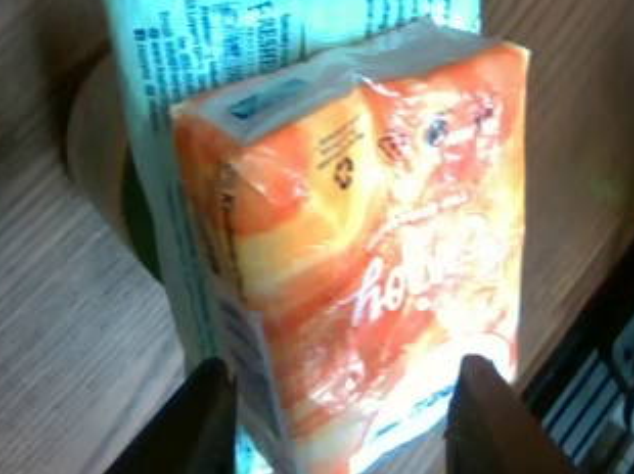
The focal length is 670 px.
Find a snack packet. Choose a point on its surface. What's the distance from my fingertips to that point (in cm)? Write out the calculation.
Where the fingertips would meet: at (324, 392), depth ≈ 9.5 cm
Snack packet: at (354, 154), depth ≈ 9.5 cm
Forward = object depth - fingertip depth = 9.5 - 9.5 = 0.0 cm
Right of the fingertips ≈ 0.4 cm
Down from the fingertips ≈ -3.4 cm
Distance = sqrt(forward^2 + right^2 + down^2) = sqrt(0.0^2 + 0.4^2 + (-3.4)^2) = 3.4 cm
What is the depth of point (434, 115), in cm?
10.0
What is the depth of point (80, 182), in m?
0.189
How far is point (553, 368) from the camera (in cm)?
37.5
